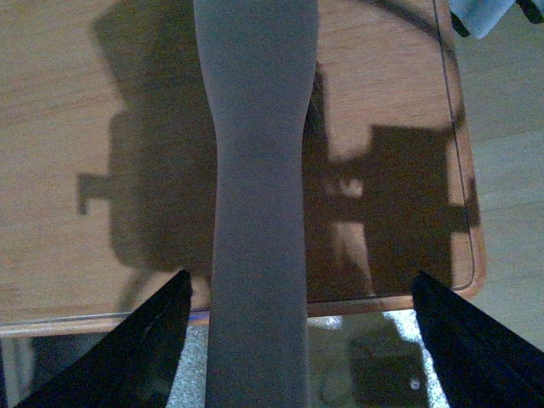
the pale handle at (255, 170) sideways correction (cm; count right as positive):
-1.3
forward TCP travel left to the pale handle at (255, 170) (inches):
0.4
